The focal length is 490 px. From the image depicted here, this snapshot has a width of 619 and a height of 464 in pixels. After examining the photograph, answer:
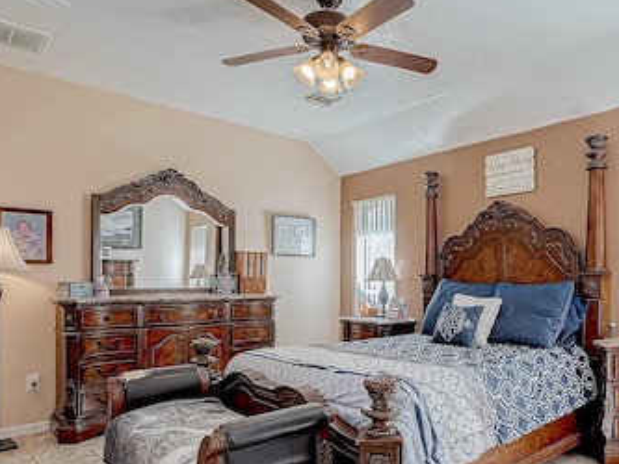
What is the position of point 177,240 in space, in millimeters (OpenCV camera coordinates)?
(-1209, 113, 5067)

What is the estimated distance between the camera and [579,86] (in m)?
3.57

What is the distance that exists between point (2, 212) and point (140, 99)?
148 cm

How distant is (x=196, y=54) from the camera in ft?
13.2

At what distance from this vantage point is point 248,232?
5485mm

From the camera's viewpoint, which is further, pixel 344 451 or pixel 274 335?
pixel 274 335

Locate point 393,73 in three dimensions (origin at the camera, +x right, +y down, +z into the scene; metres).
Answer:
(0.70, -1.25, 4.03)

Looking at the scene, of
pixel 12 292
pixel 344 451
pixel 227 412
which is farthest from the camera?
pixel 12 292

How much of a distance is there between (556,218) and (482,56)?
4.67 ft

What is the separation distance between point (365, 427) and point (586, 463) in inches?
78.4

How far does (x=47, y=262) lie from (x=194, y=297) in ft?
3.78

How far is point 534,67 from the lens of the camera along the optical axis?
12.0 feet

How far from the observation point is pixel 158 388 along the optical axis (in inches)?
112

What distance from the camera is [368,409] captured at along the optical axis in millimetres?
2035

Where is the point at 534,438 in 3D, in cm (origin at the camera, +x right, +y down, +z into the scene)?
(139, 129, 275)

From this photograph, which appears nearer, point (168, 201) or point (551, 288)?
point (551, 288)

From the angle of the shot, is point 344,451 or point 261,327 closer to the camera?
point 344,451

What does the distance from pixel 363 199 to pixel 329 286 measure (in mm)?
1131

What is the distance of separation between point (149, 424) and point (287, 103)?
3.27 metres

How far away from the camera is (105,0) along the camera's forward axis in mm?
3401

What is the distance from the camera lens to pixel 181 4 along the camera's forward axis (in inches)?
131

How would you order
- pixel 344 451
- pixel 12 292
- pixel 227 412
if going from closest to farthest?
pixel 344 451, pixel 227 412, pixel 12 292

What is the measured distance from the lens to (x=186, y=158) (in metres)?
5.17
